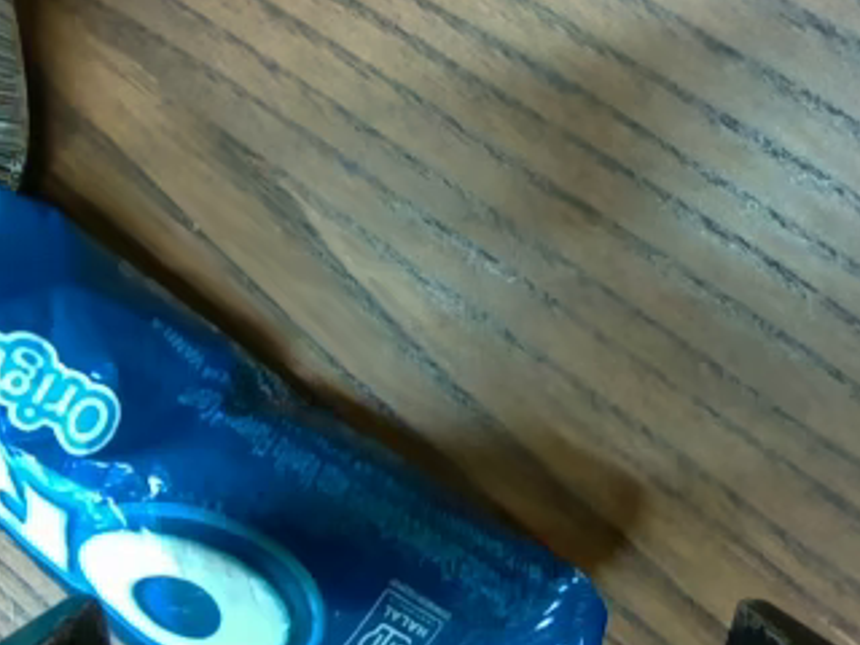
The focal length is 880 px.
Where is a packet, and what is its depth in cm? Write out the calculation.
Pixel: (345, 614)
Edges: (0, 523), (160, 291)
Size in pixels = √((160 - 0)² + (523 - 291)²) = 282 px
Physical size ≈ 3.9 cm
Depth = focal length · physical size / size in pixels = 880 · 3.9 / 282 = 12.2 cm
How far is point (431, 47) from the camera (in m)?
0.133
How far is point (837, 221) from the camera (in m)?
0.125
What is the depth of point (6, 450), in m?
0.112
